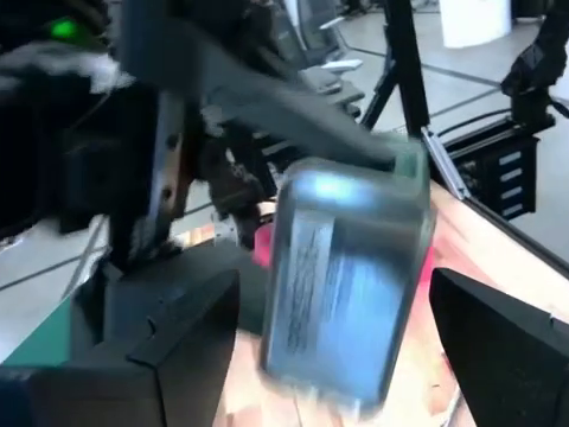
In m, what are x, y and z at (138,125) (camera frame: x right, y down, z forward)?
(-0.052, -0.031, 0.139)

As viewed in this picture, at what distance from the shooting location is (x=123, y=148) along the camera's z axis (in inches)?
5.49

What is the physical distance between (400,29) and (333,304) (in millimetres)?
640

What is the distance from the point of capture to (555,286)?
451 millimetres

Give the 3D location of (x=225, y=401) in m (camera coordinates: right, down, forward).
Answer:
(-0.074, 0.236, 0.482)

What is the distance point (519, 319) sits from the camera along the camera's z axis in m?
0.071

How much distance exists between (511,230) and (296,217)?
0.578 m

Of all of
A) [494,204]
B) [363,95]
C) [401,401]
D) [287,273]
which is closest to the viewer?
[287,273]

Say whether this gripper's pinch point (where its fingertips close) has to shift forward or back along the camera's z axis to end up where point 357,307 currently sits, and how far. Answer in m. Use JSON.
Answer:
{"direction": "back", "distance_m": 0.022}

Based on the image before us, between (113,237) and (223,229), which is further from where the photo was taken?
(223,229)

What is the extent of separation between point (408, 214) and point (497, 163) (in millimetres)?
794

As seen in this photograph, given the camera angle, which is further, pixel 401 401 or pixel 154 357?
pixel 401 401

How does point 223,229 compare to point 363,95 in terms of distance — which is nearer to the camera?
point 223,229

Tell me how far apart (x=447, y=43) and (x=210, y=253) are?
514.3 centimetres

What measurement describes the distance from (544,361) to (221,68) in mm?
100

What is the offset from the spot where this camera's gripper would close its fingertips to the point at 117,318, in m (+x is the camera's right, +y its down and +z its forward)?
(-0.076, 0.018, 0.033)

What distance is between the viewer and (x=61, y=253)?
3311mm

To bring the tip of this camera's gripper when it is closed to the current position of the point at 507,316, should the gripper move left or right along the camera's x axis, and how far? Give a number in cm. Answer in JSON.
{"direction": "right", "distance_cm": 2.9}

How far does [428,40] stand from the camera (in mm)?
4776

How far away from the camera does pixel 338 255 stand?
8.5 centimetres

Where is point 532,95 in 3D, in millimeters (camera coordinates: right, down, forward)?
(483, -230, 723)

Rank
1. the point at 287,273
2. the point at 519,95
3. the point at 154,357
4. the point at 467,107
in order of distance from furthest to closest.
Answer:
the point at 467,107 → the point at 519,95 → the point at 287,273 → the point at 154,357

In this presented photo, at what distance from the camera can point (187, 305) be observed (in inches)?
3.22

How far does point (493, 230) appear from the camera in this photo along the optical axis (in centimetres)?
56.8

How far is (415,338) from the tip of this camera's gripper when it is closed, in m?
0.404

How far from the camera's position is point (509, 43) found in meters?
3.894

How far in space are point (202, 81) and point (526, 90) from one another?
0.806 metres
